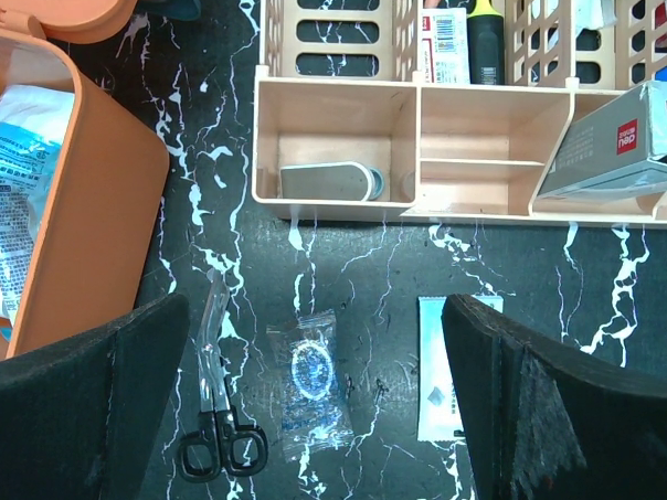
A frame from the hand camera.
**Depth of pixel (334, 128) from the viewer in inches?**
11.5

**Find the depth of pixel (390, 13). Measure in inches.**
12.1

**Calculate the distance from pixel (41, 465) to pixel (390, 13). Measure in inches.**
12.7

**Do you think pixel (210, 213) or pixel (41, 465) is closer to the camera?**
pixel (41, 465)

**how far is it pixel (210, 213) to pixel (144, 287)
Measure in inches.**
2.7

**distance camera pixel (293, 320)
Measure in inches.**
11.9

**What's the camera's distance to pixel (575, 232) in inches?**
12.2

